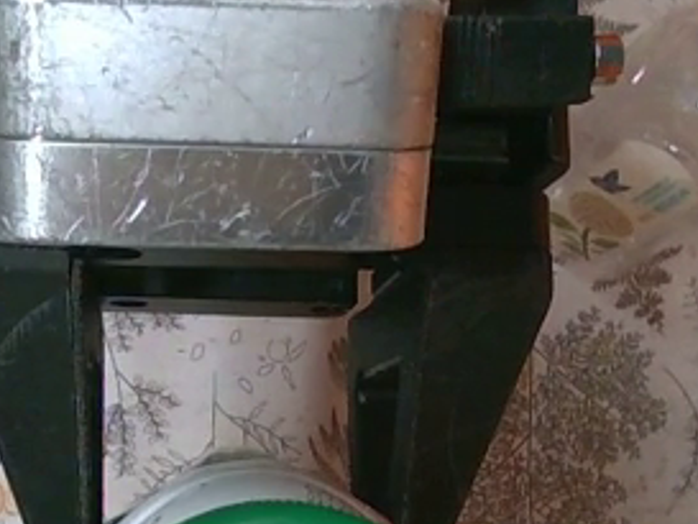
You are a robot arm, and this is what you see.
<question>I'm checking: pixel (308,492) further than 4 cm from the camera?</question>
<answer>yes</answer>
<question>Determine whether pixel (579,430) or pixel (512,164) is closer to the camera.</question>
<answer>pixel (512,164)</answer>
<question>How far into the scene is pixel (517,456), counting from the camera (centimetres)? Digits only.</question>
<answer>37.4</answer>
<question>How far from the camera would you say pixel (571,492) is (centimetres)? Digits only.</question>
<answer>37.5</answer>
